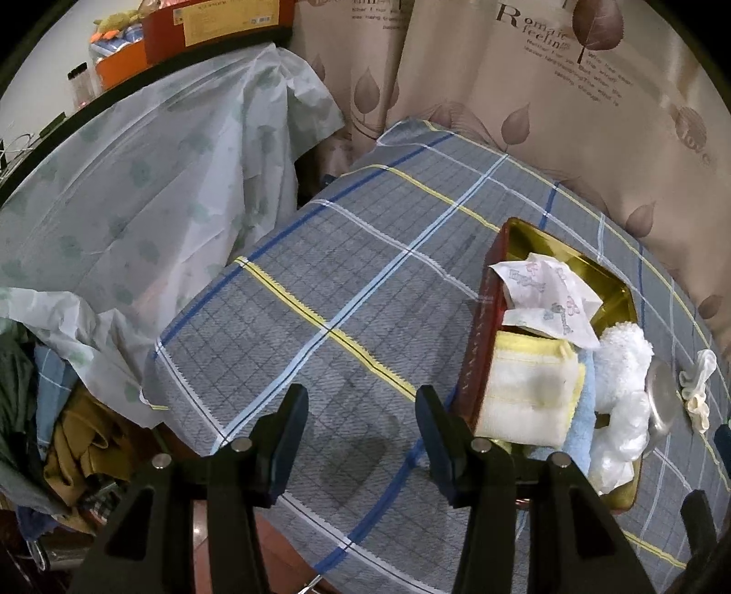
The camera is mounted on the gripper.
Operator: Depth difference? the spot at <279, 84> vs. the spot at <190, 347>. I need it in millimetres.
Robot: approx. 279 mm
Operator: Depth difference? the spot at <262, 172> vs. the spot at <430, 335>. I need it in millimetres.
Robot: approx. 400 mm
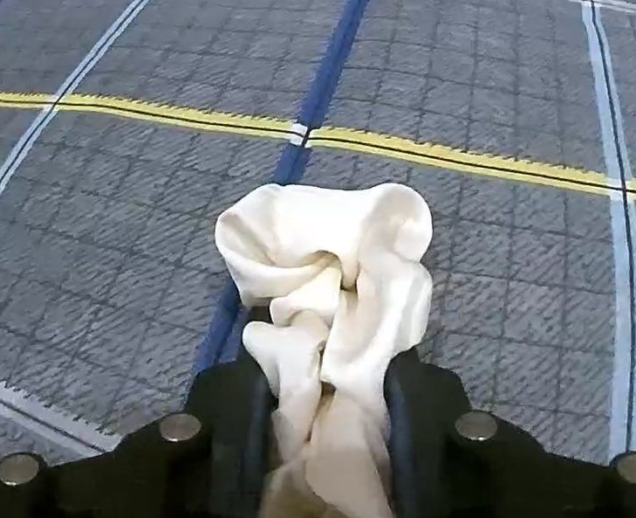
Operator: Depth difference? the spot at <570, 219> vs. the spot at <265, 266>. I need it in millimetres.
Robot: approx. 27 mm
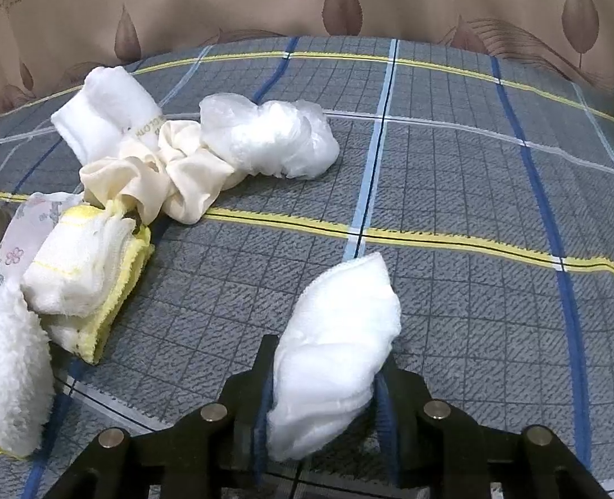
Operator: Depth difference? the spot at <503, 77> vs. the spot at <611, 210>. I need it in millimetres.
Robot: approx. 108 mm
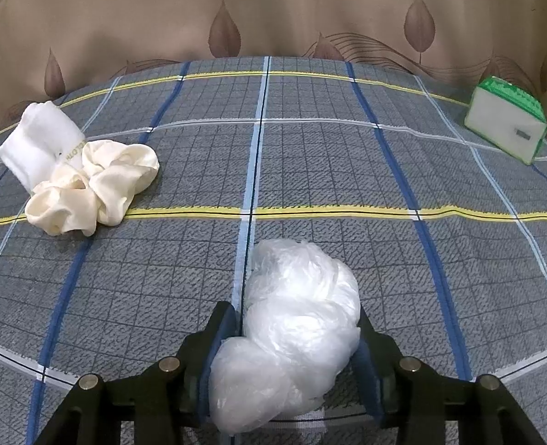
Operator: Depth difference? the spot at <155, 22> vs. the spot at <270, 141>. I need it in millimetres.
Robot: approx. 68 mm
